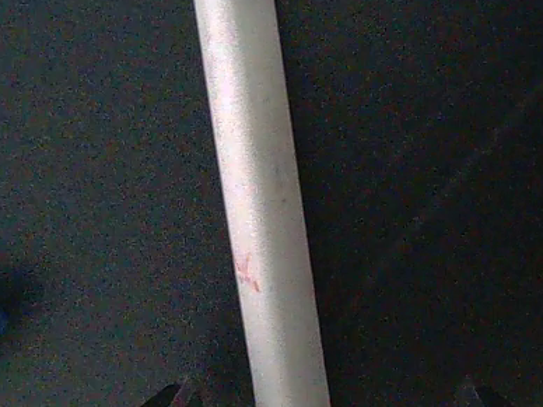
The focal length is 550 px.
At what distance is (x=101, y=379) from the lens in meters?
0.10

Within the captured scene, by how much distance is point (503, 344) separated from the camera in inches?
3.73

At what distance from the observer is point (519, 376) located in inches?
3.75

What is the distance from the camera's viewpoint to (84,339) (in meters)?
0.10

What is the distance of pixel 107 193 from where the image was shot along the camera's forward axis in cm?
9.9

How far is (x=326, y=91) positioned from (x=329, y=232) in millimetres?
24

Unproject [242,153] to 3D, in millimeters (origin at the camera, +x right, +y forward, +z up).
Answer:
(-4, 86, 8)

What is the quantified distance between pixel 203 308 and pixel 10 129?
4.5cm

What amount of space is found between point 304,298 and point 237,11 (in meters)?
0.05

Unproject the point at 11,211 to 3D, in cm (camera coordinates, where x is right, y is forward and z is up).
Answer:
(-4.5, 10.1, -0.2)

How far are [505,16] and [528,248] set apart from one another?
0.04 m

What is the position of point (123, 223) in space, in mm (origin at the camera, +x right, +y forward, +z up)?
(-26, 99, -4)

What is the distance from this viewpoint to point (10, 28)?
0.318ft

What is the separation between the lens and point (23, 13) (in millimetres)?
96

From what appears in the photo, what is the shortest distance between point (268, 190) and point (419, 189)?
27 mm

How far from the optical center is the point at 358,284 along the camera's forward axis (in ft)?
0.32

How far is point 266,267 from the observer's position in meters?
0.09

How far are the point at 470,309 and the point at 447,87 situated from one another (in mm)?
39
